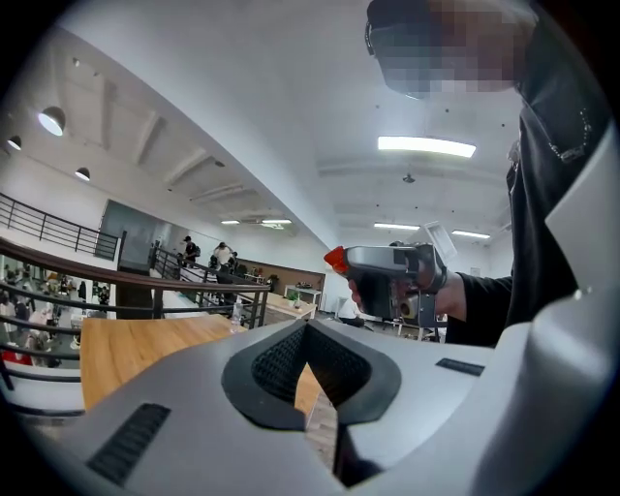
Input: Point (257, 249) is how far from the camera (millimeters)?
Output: Approx. 5817 mm.
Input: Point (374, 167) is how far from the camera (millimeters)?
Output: Approx. 2326 mm.
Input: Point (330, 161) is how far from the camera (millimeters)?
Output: Approx. 2429 mm.
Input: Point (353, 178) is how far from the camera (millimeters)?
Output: Approx. 2698 mm.
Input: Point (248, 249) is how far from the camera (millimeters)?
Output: Approx. 5971 mm.
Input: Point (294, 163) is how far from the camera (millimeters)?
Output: Approx. 1956 mm.
